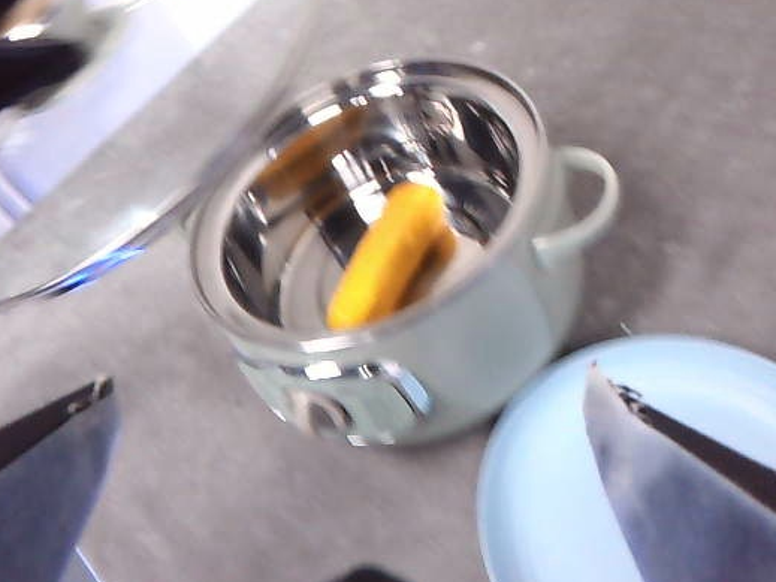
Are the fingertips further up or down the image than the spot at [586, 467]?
The fingertips are further up in the image.

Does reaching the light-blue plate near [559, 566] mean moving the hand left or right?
Right.

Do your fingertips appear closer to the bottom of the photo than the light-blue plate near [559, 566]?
No.

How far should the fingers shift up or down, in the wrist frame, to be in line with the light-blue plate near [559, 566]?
Approximately 212 millimeters down.

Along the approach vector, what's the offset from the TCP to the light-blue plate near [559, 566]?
About 168 millimeters, forward only.

